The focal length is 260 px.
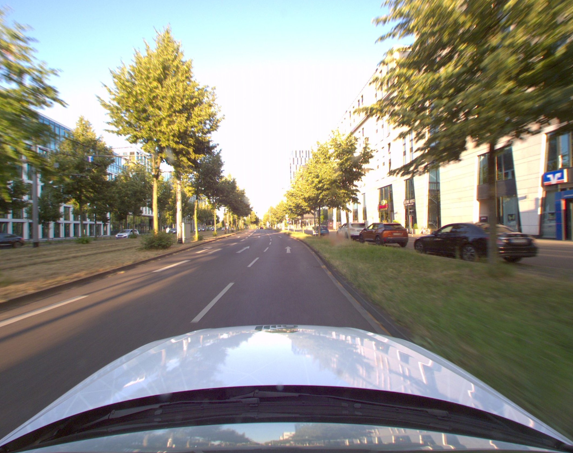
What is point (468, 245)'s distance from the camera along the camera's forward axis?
9817 mm

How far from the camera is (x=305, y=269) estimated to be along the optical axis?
31.3ft

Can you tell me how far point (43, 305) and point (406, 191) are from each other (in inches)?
1457

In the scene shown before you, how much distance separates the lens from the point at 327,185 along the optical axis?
49.6ft

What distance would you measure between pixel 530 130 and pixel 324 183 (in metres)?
10.2

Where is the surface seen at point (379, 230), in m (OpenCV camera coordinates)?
(5.69, 0.24, 16.57)

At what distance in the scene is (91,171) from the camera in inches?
931

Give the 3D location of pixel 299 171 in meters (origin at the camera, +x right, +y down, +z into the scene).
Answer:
(1.61, -7.26, 35.38)

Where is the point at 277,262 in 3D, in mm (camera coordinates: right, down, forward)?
(-388, 1530, 11273)

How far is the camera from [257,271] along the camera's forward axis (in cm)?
914

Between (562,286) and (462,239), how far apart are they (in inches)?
178

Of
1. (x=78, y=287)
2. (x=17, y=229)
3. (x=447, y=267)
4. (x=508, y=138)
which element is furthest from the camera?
(x=17, y=229)

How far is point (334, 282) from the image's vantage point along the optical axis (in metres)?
7.50

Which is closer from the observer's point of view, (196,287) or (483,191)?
(196,287)

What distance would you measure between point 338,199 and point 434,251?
620cm

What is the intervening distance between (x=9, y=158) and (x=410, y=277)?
32.6 feet

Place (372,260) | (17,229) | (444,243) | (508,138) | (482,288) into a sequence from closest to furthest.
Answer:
(508,138)
(482,288)
(372,260)
(444,243)
(17,229)

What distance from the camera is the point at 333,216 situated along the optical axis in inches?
2704

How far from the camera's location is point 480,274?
672 cm

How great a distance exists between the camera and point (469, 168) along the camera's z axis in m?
24.3

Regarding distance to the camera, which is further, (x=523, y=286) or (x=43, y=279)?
(x=43, y=279)

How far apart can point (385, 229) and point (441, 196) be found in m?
15.7
